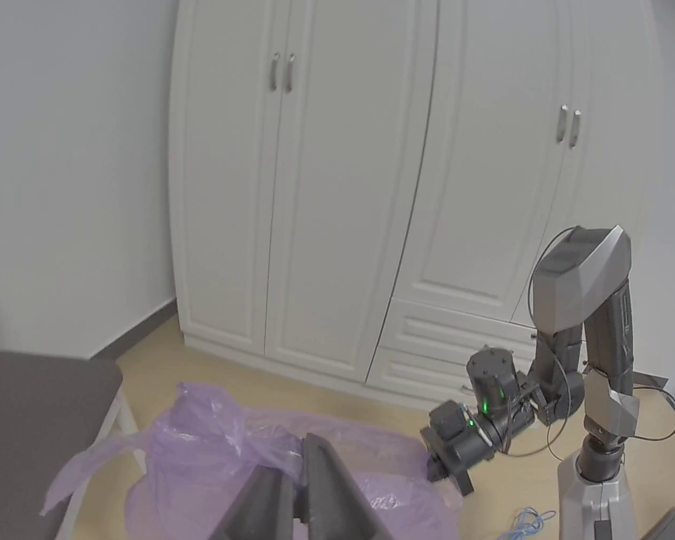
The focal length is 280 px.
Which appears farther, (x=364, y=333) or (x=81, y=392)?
(x=364, y=333)

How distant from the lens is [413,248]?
78.6 cm

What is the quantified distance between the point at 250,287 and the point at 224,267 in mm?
114

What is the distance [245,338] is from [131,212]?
68.7 centimetres

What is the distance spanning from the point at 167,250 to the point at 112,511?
1.08 metres

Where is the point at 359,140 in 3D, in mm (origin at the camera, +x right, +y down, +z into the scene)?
(65, -347, 712)

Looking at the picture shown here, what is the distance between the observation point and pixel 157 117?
2.964 ft

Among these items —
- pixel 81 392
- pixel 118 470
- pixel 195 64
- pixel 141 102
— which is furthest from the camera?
pixel 141 102

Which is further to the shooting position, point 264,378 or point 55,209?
point 264,378

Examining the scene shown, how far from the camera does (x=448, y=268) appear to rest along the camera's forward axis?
2.592 feet

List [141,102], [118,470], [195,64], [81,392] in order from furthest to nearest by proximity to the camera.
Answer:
[141,102], [195,64], [118,470], [81,392]

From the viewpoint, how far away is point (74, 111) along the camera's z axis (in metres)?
0.54

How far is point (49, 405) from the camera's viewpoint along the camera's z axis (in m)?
0.25

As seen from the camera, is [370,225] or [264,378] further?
[264,378]

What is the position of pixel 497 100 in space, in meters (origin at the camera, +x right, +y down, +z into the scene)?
(0.431, -0.447, 0.625)

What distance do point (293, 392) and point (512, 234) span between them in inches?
35.62

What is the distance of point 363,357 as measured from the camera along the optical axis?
0.93m

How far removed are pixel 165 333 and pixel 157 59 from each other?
1.22 meters

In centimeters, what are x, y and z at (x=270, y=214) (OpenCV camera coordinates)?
(-19.9, -17.0, 81.4)

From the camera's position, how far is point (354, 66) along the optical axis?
648 millimetres

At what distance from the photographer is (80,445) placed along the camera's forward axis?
227 mm

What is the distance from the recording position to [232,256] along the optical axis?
0.88 metres

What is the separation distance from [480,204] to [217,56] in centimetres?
87.2
